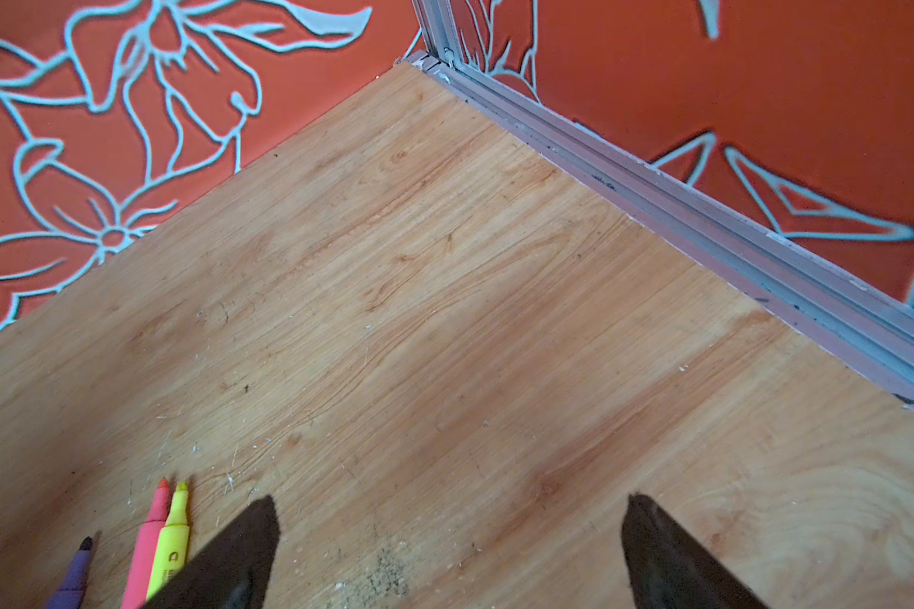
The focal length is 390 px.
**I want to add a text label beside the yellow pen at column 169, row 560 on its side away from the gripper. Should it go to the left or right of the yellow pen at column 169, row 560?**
left

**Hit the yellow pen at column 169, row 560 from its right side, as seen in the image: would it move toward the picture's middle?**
no

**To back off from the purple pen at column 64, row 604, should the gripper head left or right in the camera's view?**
right

